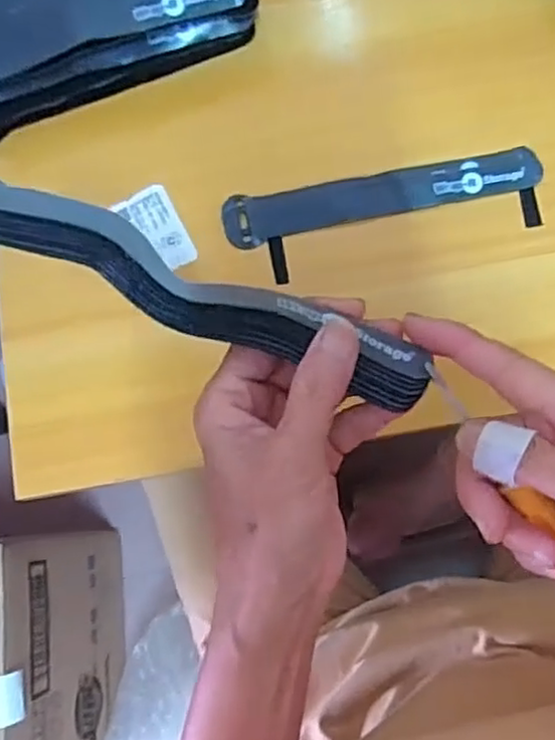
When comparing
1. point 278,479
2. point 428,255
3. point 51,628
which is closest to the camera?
point 278,479

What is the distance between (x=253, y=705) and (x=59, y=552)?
573mm

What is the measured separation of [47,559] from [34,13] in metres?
0.526

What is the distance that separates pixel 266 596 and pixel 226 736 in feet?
0.233

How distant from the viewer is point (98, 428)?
463 mm

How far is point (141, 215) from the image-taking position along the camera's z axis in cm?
45.6

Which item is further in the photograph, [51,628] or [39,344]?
[51,628]

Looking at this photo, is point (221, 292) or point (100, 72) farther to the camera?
point (100, 72)

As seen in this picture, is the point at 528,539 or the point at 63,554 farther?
the point at 63,554

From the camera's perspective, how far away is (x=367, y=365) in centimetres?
25.6

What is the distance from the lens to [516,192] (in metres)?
0.418

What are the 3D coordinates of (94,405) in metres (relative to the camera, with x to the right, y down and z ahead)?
(-0.122, 0.025, 0.464)

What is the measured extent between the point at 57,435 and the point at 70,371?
4.4 cm

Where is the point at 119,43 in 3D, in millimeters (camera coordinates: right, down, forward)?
(-98, -205, 451)

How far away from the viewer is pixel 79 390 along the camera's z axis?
46.1cm

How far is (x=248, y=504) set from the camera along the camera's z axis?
0.800 ft

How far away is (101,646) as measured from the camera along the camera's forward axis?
0.827 metres

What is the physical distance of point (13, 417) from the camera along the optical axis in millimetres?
440

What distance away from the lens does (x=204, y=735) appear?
0.266m

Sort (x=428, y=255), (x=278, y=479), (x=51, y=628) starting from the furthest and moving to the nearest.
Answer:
(x=51, y=628), (x=428, y=255), (x=278, y=479)

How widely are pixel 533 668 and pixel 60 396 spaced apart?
33.0cm

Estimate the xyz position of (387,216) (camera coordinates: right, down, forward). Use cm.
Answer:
(7.1, -9.7, 43.3)
